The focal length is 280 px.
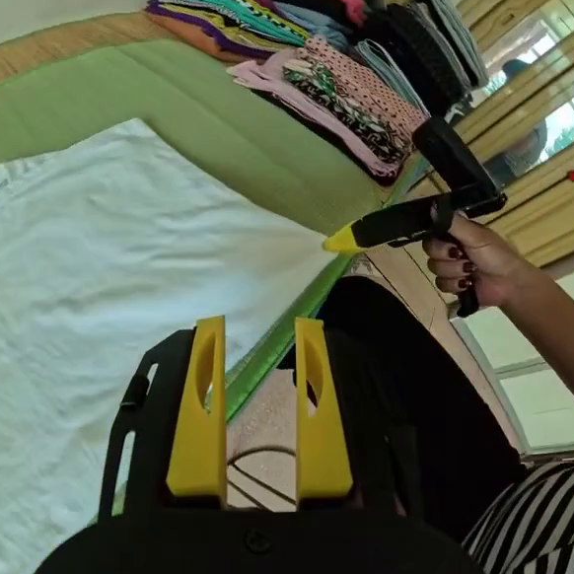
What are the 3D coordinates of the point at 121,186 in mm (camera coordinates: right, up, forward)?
(-219, 144, 327)

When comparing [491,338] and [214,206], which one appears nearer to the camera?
[214,206]

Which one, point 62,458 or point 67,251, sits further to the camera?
point 67,251

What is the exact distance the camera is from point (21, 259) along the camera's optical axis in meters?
0.230

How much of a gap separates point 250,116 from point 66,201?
40.2 cm

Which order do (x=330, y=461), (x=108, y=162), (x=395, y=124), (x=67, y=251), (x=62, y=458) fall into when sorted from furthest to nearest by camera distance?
(x=395, y=124)
(x=108, y=162)
(x=67, y=251)
(x=62, y=458)
(x=330, y=461)

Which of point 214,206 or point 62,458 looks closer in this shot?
point 62,458

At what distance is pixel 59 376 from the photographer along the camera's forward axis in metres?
0.209

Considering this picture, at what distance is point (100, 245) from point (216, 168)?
0.221 meters

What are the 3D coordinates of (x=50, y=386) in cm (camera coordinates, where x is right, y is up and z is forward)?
(-23.7, -9.1, 20.0)

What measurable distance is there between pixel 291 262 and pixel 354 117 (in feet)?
1.414

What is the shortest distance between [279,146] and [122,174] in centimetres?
30.7

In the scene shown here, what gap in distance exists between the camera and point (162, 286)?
0.300 meters

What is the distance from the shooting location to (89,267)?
0.268 meters

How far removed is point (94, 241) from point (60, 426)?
0.702ft

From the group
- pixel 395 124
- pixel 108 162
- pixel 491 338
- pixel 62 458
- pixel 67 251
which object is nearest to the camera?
pixel 62 458

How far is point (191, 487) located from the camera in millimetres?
53

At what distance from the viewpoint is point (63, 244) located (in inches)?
10.35

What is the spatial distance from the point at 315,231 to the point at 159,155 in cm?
26.9

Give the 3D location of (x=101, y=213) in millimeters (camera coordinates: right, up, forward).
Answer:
(-232, 102, 299)

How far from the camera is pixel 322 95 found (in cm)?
57.7

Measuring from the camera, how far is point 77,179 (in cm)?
30.0

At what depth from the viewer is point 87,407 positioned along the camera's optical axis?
0.687 ft
